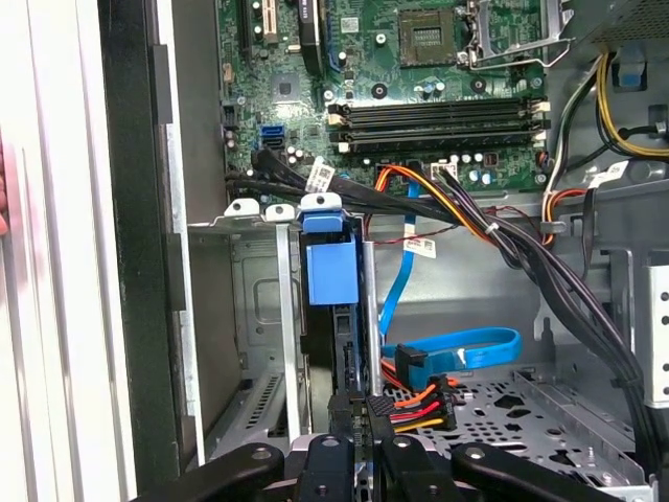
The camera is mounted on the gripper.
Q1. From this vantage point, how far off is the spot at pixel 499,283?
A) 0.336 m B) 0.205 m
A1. A) 0.336 m

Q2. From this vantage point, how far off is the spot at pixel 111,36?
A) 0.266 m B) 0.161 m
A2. B) 0.161 m

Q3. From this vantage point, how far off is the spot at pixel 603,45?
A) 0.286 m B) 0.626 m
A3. A) 0.286 m

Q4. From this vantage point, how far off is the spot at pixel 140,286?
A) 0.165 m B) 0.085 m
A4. A) 0.165 m

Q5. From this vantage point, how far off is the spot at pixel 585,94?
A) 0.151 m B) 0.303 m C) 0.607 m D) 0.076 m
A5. B) 0.303 m

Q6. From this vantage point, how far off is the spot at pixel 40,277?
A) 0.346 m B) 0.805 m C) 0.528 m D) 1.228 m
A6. A) 0.346 m

